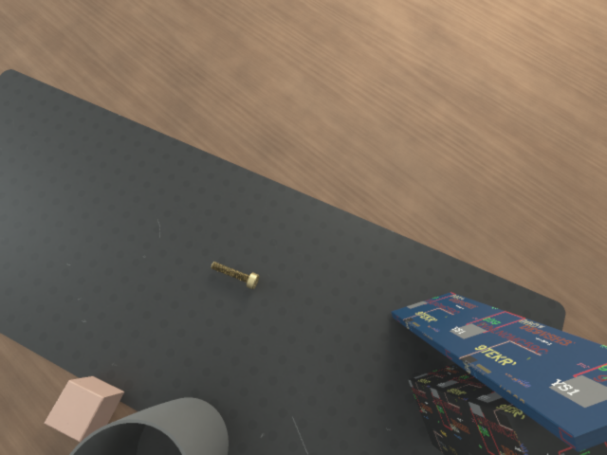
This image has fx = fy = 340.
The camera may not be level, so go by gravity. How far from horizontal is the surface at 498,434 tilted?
90°.

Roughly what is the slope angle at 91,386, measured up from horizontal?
89°.

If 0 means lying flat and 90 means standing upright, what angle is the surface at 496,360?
71°.

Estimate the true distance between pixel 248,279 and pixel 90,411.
162 mm.

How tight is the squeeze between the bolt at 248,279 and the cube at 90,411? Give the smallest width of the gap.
131 mm.

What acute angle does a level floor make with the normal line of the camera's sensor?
71°.

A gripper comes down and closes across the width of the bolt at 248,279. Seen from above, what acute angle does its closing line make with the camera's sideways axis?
68°.

